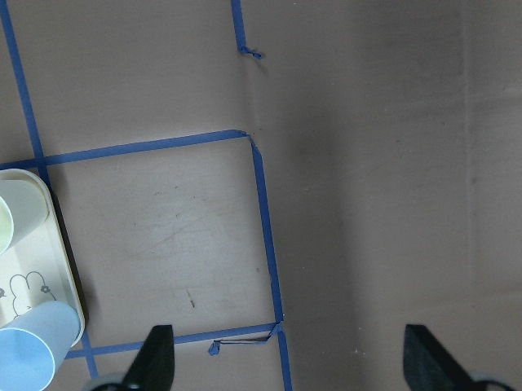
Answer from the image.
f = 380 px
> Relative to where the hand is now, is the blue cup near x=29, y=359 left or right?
left
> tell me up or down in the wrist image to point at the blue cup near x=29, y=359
down
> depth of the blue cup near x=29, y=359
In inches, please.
16.7 inches
